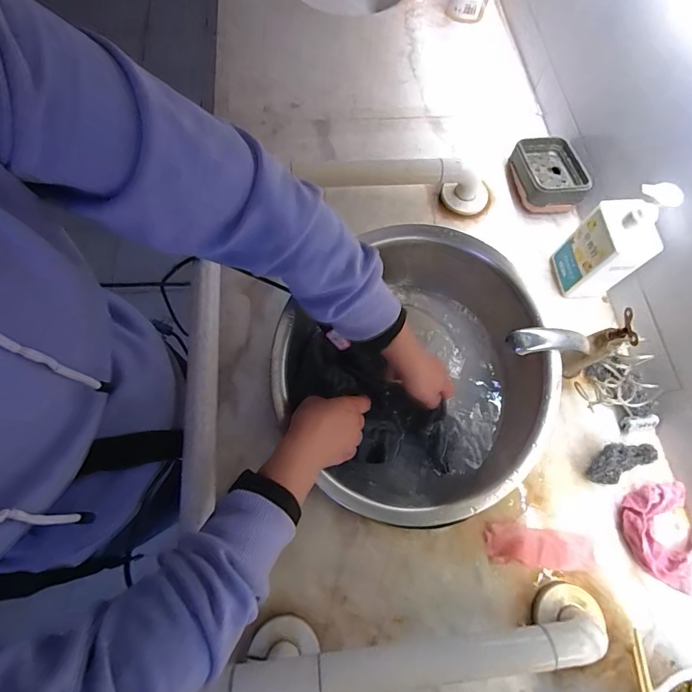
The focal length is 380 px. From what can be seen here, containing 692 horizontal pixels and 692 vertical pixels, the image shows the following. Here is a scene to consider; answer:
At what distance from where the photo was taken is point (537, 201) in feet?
1.985

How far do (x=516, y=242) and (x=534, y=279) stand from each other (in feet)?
0.227

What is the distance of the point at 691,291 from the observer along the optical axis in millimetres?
462

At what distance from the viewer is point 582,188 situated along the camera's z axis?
23.34 inches

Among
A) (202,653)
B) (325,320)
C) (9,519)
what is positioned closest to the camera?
(9,519)

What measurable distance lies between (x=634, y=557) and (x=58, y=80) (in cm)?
67.3

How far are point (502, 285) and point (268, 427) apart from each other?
361 mm

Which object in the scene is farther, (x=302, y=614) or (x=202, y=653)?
(x=302, y=614)

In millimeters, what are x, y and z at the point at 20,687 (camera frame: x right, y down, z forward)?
(-159, 167, 187)

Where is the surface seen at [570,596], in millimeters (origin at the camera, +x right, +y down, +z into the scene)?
(255, 285, 437)

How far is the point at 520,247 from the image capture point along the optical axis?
623 mm

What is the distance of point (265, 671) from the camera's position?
1.172 feet

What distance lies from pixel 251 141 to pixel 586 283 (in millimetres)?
491

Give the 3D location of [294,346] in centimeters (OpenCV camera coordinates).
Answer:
(-6.9, 0.1, 51.8)

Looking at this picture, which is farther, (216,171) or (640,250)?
(640,250)

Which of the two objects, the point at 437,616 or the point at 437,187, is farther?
the point at 437,187

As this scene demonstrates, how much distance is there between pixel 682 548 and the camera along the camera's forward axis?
1.492ft

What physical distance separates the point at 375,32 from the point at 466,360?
0.721 metres

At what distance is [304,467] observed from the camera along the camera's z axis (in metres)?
0.358

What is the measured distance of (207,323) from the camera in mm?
464

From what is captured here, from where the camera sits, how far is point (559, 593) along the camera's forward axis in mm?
440

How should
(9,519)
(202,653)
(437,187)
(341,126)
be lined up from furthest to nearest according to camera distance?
(341,126)
(437,187)
(202,653)
(9,519)

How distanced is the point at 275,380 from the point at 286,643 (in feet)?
0.921
